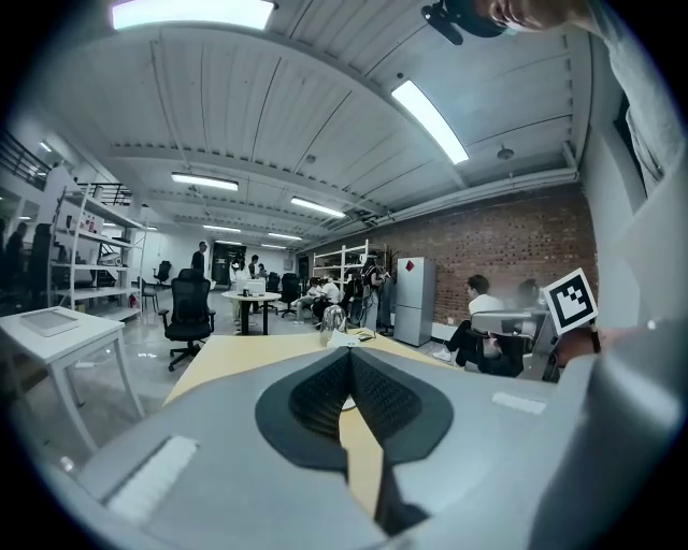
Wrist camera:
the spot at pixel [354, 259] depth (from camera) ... 4.44m
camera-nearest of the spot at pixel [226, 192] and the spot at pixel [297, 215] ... the spot at pixel [226, 192]
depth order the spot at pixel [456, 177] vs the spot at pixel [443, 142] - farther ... the spot at pixel [456, 177]
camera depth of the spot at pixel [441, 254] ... 2.74m
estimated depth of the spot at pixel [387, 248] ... 3.81m
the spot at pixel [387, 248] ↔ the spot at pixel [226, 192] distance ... 3.95m
